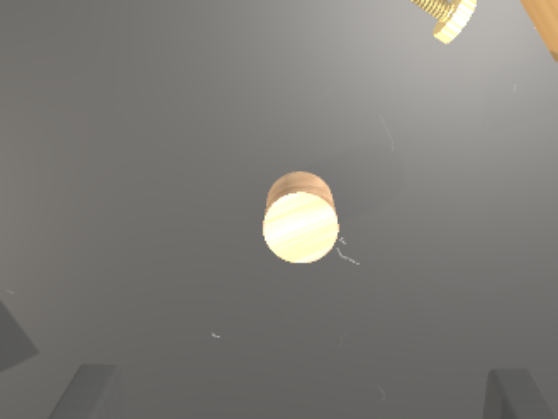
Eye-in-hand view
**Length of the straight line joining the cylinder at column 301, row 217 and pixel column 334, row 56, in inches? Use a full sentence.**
A straight line from the cylinder at column 301, row 217 to pixel column 334, row 56 would be 2.0 inches long.

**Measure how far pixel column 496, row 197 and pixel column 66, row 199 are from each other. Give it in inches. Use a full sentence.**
The 3D distance between pixel column 496, row 197 and pixel column 66, row 199 comes to 5.6 inches.

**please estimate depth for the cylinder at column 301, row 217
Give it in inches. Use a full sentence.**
Looking through the camera, the cylinder at column 301, row 217 is about 6.5 inches away.

